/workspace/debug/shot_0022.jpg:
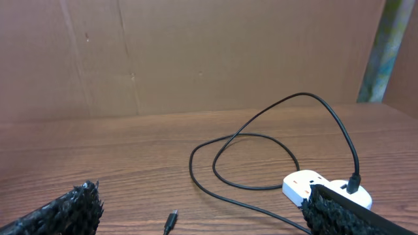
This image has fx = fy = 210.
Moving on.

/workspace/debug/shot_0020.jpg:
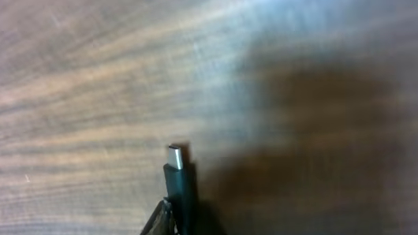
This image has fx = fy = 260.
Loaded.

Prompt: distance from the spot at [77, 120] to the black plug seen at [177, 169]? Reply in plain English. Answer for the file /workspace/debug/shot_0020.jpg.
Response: Roughly 5.0 centimetres.

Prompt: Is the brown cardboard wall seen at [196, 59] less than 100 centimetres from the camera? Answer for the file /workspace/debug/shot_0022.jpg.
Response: Yes.

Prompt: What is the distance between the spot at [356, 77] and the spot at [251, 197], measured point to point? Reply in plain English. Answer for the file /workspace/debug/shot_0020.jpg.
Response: My estimate is 4.9 centimetres.

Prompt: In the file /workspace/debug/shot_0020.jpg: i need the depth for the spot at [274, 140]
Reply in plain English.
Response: Close to 8.3 centimetres.

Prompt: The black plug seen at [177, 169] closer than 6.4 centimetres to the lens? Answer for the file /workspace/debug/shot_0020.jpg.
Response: No.

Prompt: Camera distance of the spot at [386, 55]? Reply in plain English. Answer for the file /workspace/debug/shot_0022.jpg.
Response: That's 61.0 centimetres.

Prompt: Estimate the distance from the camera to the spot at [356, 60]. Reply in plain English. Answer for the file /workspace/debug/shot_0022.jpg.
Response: Around 61.0 centimetres.

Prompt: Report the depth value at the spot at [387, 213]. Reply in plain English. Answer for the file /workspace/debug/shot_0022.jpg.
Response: About 29.3 centimetres from the camera.

